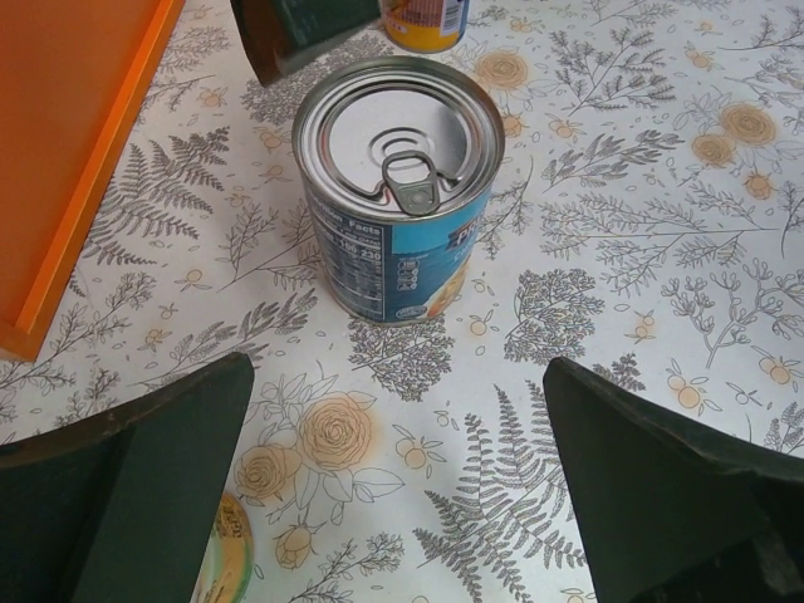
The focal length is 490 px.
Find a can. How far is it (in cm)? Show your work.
Pixel: (400, 138)
Opposite edges: (310, 211), (500, 162)
Size in the image = √((500 − 310)² + (211 − 162)²) = 196 px
Physical size ≈ 7.8 cm
Distance from the camera = focal length × physical size / size in the image = 490 × 7.8 / 196 = 19.5 cm
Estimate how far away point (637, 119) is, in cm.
34.8
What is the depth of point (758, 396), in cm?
27.0
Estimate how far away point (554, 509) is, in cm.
24.4
